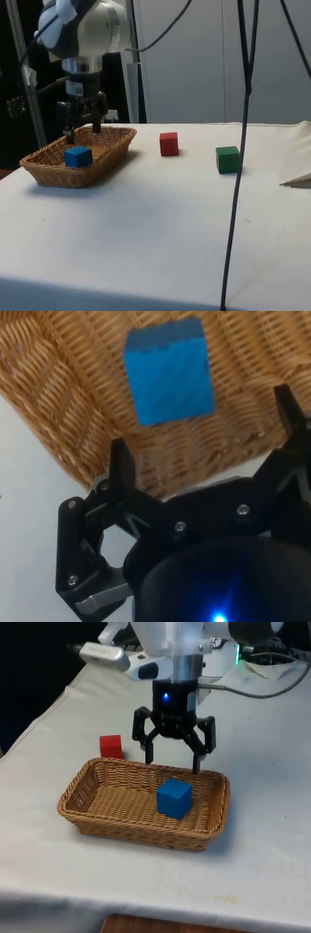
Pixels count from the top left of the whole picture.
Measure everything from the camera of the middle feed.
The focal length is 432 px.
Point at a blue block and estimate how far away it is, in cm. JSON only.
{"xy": [169, 371], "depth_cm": 25.9}
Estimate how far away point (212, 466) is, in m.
0.30
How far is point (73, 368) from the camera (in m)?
0.32
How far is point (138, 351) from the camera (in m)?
0.26
